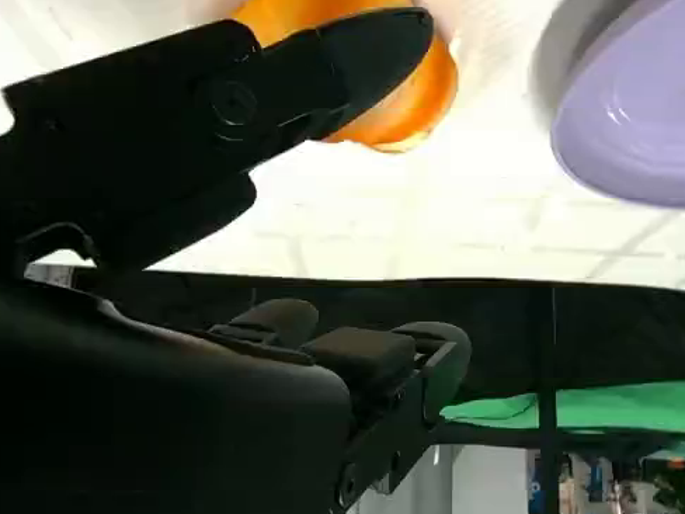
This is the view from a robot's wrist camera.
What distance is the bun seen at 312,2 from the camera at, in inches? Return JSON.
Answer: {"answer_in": 7.1}
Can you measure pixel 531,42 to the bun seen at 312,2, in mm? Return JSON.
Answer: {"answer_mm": 93}
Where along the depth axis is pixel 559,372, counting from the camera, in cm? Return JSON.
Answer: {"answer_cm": 77.2}
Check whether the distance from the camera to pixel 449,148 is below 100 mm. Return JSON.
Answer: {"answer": false}
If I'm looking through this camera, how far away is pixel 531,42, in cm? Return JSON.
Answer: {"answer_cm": 21.6}
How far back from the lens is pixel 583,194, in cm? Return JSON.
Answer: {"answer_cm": 34.0}
